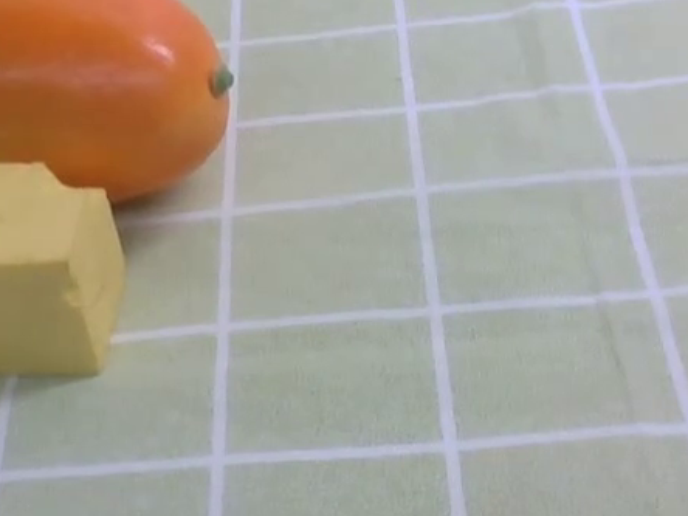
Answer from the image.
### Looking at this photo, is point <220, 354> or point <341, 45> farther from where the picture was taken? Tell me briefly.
Looks like point <341, 45>.

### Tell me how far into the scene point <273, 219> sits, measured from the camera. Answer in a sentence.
It's roughly 336 mm from the lens.

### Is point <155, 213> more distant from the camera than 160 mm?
Yes.

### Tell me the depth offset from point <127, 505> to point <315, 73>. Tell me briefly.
About 96 mm further away.

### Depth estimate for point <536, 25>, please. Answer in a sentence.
I'd estimate 378 mm.

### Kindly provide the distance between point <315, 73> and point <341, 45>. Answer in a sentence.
It's about 13 mm.

